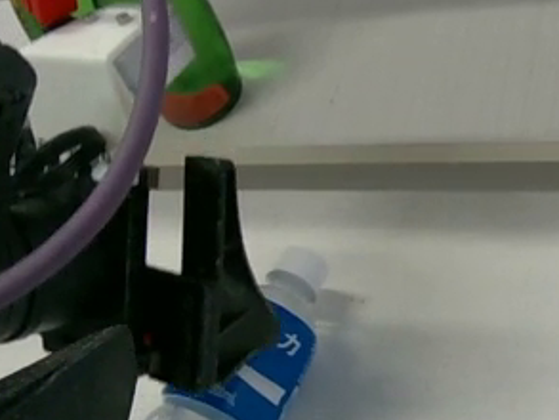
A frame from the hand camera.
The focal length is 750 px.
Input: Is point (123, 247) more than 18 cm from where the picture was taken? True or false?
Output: true
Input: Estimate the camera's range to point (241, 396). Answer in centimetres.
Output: 40 cm
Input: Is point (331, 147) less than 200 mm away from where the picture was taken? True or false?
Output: false
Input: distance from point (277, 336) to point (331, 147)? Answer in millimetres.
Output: 134 mm
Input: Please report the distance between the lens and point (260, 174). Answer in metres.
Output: 0.57 m
